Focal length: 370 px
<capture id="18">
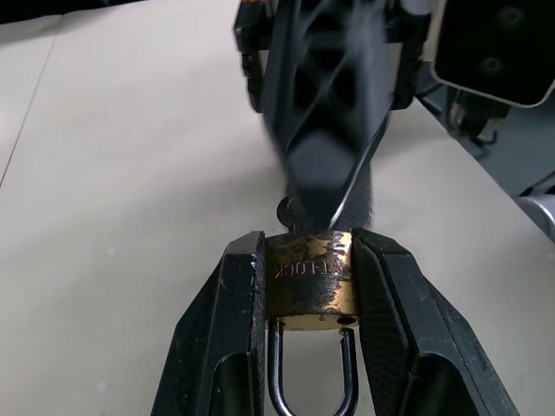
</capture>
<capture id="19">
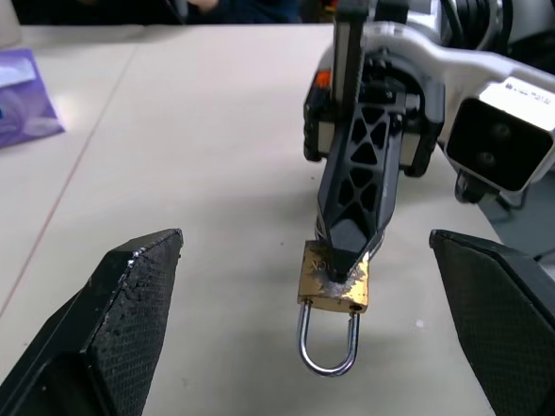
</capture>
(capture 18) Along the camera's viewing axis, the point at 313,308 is 0.08 m out.
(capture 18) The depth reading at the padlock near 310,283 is 0.08 m.
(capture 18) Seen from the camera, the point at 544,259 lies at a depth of 0.22 m.
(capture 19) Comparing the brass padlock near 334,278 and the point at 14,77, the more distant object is the point at 14,77.
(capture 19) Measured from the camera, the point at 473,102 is 0.16 m away.
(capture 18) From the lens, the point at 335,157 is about 0.09 m away.
